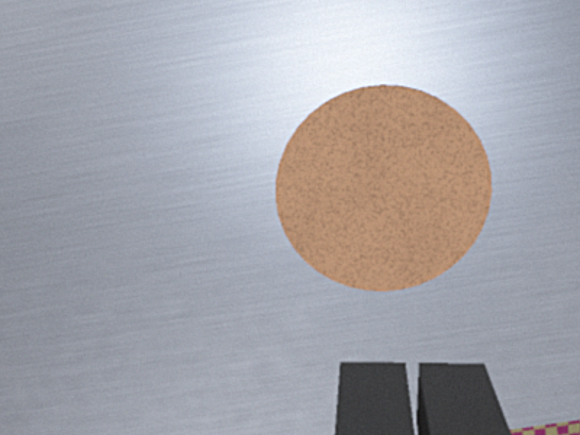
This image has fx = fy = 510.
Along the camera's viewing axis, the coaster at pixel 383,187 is 23.5 cm out.
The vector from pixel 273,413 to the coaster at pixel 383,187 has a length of 14.6 cm.
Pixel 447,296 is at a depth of 25.6 cm.
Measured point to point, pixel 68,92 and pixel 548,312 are 25.5 cm apart.
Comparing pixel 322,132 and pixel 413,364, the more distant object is pixel 413,364.
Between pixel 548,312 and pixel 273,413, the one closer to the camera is pixel 548,312.
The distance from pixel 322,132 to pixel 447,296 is 10.6 cm.
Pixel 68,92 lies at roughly 23.9 cm from the camera.
